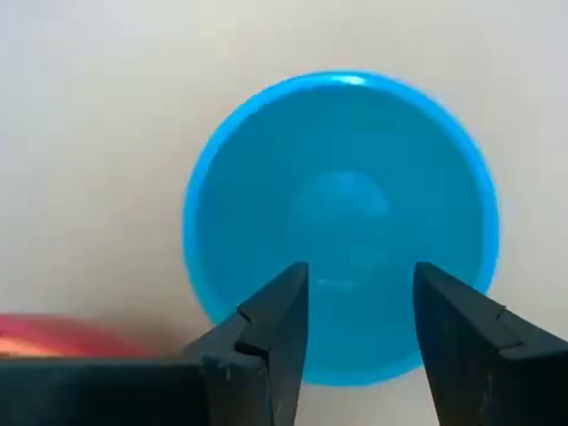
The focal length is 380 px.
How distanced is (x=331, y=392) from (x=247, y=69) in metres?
0.246

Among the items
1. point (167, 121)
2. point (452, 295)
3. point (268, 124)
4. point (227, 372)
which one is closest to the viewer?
point (227, 372)

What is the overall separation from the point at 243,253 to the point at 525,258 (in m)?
0.198

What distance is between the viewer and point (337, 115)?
0.719ft

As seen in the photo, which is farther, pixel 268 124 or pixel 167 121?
pixel 167 121

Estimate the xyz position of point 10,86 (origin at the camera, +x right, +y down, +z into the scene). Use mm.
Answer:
(-211, -98, 313)

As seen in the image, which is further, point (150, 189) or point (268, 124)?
point (150, 189)

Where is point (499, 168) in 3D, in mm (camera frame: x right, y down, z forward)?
(152, -31, 258)

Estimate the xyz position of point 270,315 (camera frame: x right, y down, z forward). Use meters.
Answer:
(-0.002, 0.020, 0.074)

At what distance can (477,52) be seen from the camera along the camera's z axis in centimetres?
25.5

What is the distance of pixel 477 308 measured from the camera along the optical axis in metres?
0.074

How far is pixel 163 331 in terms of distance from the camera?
0.977 feet

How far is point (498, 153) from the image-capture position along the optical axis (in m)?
0.257

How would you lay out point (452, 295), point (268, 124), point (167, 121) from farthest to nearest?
1. point (167, 121)
2. point (268, 124)
3. point (452, 295)

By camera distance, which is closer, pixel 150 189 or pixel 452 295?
pixel 452 295

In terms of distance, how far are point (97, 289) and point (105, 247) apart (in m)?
0.033

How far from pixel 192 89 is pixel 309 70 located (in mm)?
87

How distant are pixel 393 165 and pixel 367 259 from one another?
0.069m

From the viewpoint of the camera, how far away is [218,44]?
28.4 centimetres

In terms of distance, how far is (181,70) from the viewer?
289mm

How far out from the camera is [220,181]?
0.222 meters

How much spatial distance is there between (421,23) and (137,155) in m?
0.227

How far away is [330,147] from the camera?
0.816 ft
